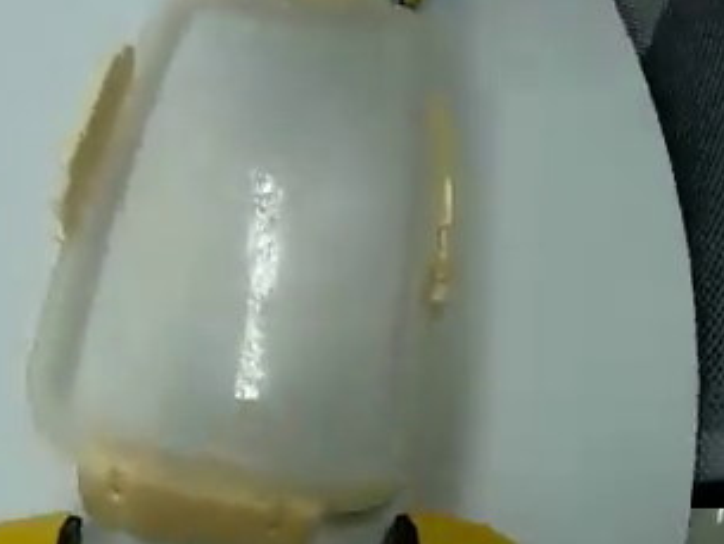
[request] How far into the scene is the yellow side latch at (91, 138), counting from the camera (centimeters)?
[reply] approximately 14.7 centimeters
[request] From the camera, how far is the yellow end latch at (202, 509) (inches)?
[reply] approximately 4.4 inches
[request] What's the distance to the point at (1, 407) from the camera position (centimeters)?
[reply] approximately 11.7 centimeters
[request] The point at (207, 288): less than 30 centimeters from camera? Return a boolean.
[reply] true
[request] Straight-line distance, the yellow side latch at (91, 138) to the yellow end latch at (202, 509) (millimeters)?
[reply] approximately 122 millimeters
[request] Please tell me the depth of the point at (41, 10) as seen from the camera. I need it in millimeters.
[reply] approximately 165 millimeters
